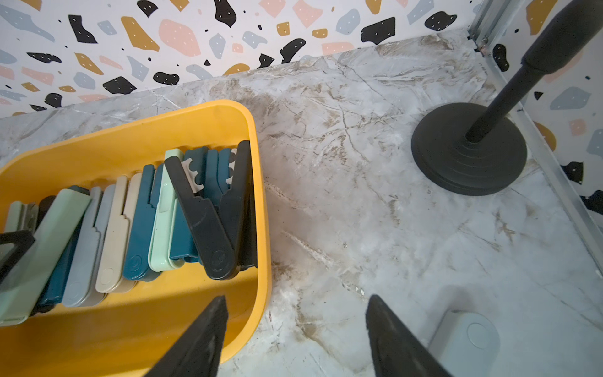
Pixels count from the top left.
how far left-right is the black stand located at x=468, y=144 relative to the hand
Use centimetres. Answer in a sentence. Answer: Laterally, the black stand located at x=468, y=144 lies away from the gripper tips by 19.1 cm to the right.
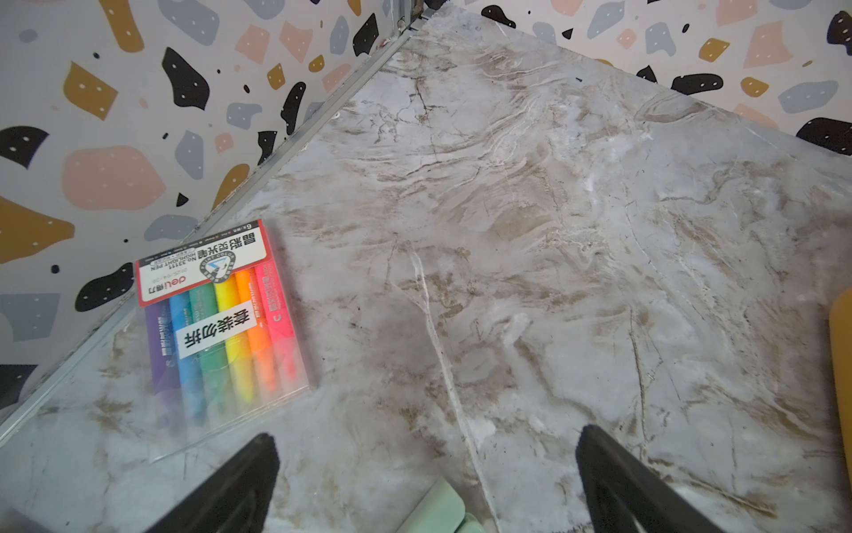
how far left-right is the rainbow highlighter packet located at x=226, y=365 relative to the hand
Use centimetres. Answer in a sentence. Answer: Laterally, the rainbow highlighter packet located at x=226, y=365 lies away from the gripper tips by 12.8 cm to the left.
